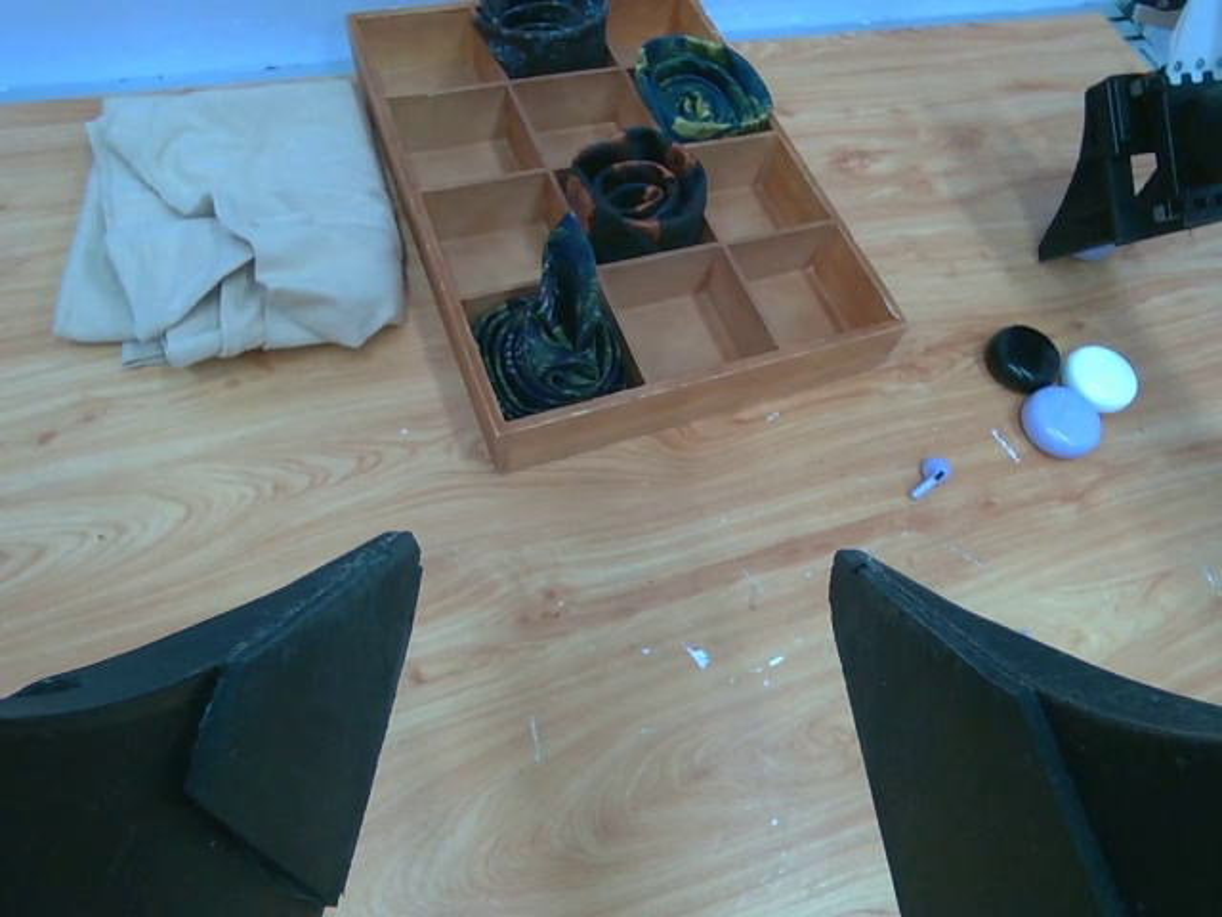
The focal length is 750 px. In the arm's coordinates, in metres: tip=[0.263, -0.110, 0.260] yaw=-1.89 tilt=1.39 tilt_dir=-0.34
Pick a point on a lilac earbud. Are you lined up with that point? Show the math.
Lilac earbud: at (936, 469)
Where the gripper would land if lowered vertically: (559, 748)
Offset right in the image ≈ 0.219 m
Offset up in the image ≈ 0.170 m
Image right, in the arm's axes = (cos(yaw), sin(yaw)) = (cos(-1.89), sin(-1.89)) = (-0.314, -0.949)
Image up, in the arm's axes = (-sin(yaw), cos(yaw)) = (0.949, -0.314)
Move = offset right · image right + offset up · image up = 0.219 · (-0.314, -0.949) + 0.170 · (0.949, -0.314) = (0.093, -0.261) m
New position = tip + move = (0.263, -0.110) + (0.093, -0.261) = (0.356, -0.371) m
Length of the move = √(0.093² + (-0.261)²) = 0.277 m
Lined up (within 0.02 m)? 0.277 ≥ 0.02, so no
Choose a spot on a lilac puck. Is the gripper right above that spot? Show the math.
Lilac puck: at (1062, 425)
Where the gripper would land if lowered vertically: (559, 748)
Offset right in the image ≈ 0.303 m
Offset up in the image ≈ 0.204 m
Image right, in the arm's axes = (cos(yaw), sin(yaw)) = (cos(-1.89), sin(-1.89)) = (-0.314, -0.949)
Image up, in the arm's axes = (-sin(yaw), cos(yaw)) = (0.949, -0.314)
Move = offset right · image right + offset up · image up = 0.303 · (-0.314, -0.949) + 0.204 · (0.949, -0.314) = (0.098, -0.352) m
New position = tip + move = (0.263, -0.110) + (0.098, -0.352) = (0.361, -0.462) m
Length of the move = √(0.098² + (-0.352)²) = 0.365 m
Lined up (within 0.02 m)? 0.365 ≥ 0.02, so no
